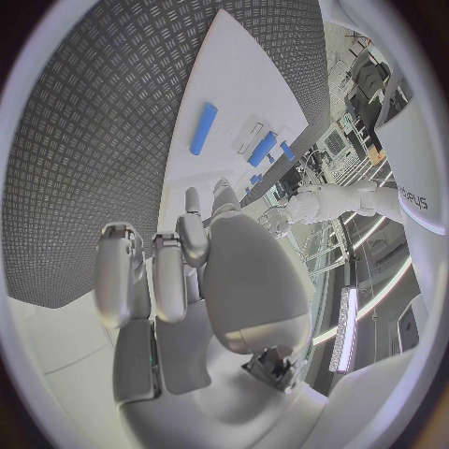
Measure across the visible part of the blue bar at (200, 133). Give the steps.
True size ≈ 4.8 cm
Endpoints: (193, 154), (211, 104)
Size in the image = sqrt((211 - 193)^2 + (154 - 104)^2) = 53 px
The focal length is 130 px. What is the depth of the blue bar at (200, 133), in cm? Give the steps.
Distance = focal length * true size / size in the image = 130 * 4.8 / 53 = 11.8 cm
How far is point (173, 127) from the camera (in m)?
0.117
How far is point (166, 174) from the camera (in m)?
0.165
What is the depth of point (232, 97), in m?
0.119
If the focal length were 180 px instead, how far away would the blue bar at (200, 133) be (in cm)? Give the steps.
Distance = focal length * true size / size in the image = 180 * 4.8 / 53 = 16.3 cm
